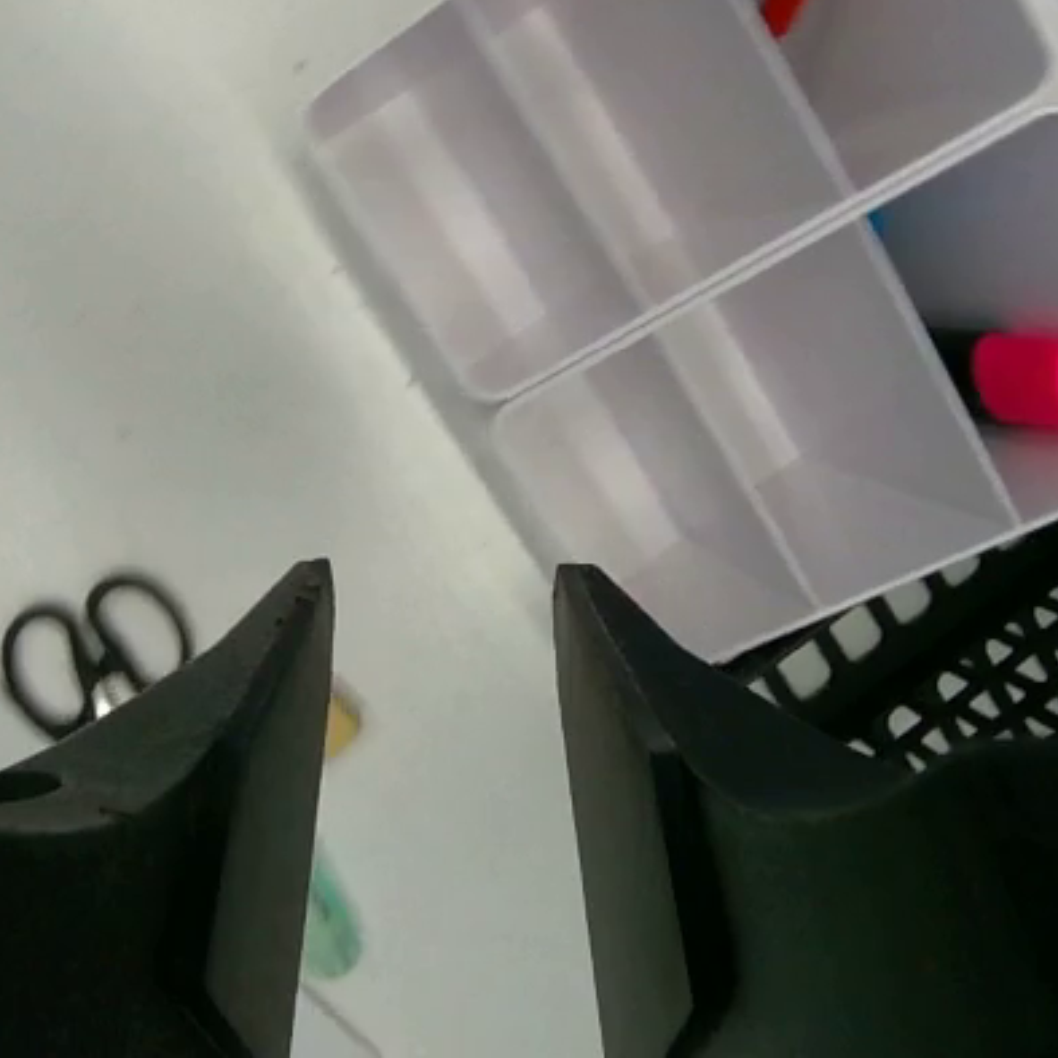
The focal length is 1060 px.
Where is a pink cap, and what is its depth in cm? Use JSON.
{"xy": [1037, 379], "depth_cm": 28.0}
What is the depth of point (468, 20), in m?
0.257
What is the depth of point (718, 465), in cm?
28.5
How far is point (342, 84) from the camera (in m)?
0.271
